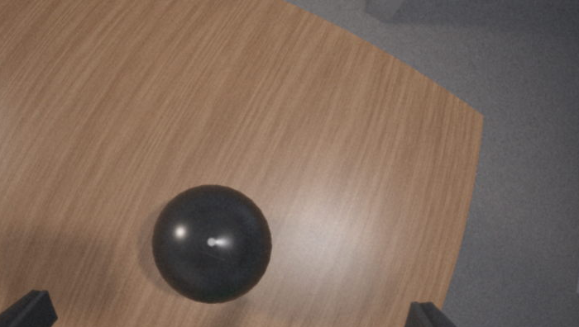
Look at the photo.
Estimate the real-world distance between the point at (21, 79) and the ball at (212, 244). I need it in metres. 0.188 m
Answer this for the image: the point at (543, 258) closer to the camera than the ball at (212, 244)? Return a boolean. false
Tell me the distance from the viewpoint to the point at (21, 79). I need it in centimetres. 17.0 cm
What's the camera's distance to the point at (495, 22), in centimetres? 179.0 cm
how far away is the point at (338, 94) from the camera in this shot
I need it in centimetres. 22.0 cm
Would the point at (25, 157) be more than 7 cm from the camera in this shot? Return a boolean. true
